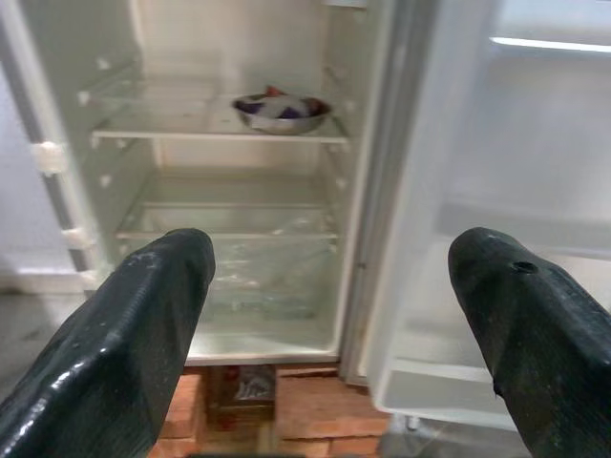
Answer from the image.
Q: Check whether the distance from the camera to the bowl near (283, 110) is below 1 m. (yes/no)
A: yes
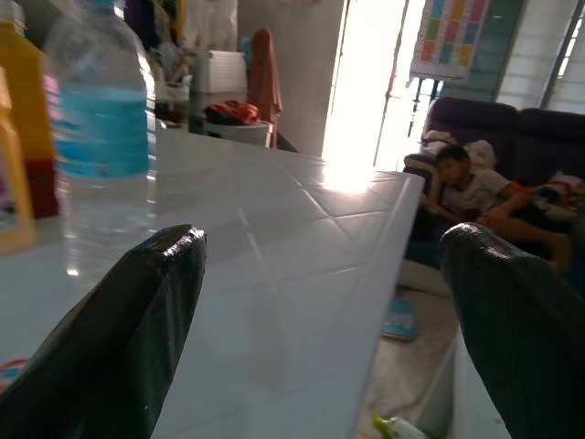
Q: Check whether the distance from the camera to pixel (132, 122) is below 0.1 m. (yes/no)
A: no
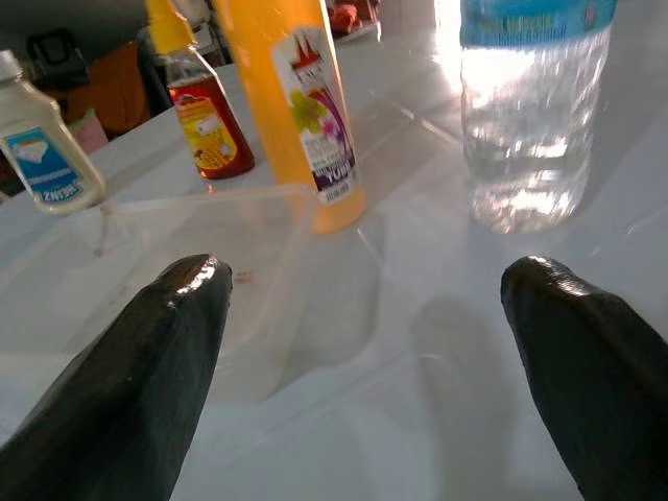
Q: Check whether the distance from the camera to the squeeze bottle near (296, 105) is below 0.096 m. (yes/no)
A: no
